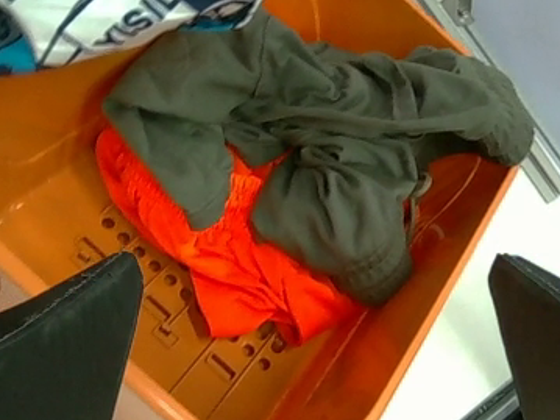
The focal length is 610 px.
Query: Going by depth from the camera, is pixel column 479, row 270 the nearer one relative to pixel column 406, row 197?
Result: No.
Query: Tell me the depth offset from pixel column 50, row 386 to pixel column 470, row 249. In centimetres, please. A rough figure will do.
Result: 29 centimetres.
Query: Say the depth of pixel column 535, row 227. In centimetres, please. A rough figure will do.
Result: 69 centimetres.
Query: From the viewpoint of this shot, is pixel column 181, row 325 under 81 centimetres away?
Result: Yes.
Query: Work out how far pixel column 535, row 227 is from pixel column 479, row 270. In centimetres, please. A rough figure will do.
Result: 12 centimetres.
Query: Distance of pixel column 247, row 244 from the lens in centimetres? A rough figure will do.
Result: 45 centimetres.
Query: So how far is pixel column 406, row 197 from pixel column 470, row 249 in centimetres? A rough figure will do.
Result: 6 centimetres.
